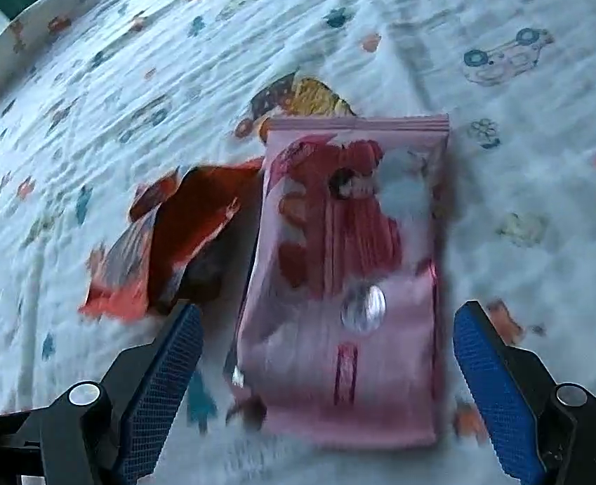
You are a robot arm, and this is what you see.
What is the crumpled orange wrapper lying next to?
It is lying next to a pink packet.
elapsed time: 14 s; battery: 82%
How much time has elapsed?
The elapsed time is 14 s.
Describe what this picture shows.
A pink packet and a crumpled orange wrapper lie on a white cloth printed with small colorful pictures, with two gripper fingers in the lower corners.
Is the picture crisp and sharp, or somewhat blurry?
The picture is somewhat blurry, with soft details.
Determine the additional camera distance of the orange wrapper located at (177,234) over the pink wrapper located at (349,276). In centimeters, please.
About 2.8 cm
